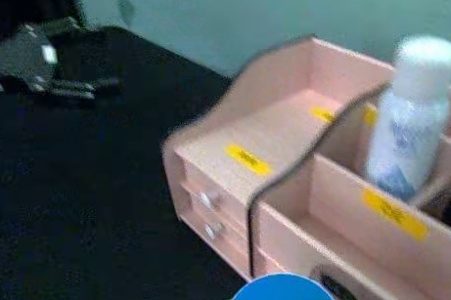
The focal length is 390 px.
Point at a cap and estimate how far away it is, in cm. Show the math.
Location: (428, 63)
Endpoints: (417, 100), (434, 37)
Span in the image = √((434 - 417)² + (100 - 37)²) = 65 px
True span ≈ 3.8 cm
Depth = focal length · true span / span in the image = 390 · 3.8 / 65 = 22.8 cm
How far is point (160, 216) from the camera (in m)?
0.40
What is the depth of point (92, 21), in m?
0.93
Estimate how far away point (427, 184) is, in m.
0.29
